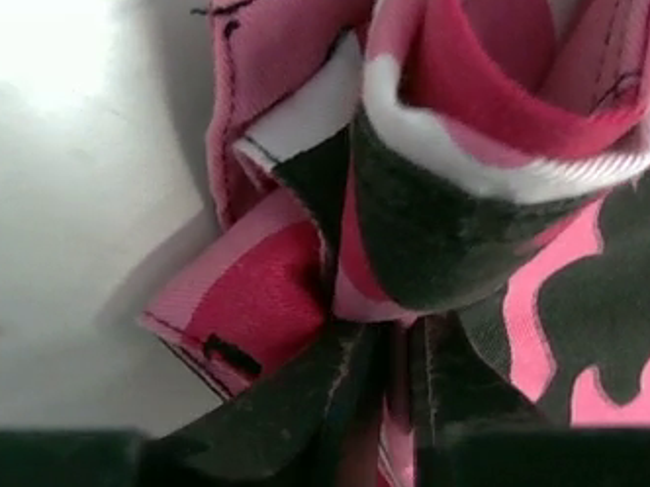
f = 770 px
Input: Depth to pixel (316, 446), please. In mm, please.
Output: 82 mm
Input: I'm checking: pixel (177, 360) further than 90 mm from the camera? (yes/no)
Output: Yes
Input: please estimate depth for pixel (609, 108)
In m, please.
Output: 0.086 m
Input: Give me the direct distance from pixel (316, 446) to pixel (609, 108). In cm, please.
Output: 5.0 cm
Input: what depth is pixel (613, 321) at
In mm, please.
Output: 178 mm
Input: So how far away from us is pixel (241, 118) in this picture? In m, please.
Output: 0.112 m
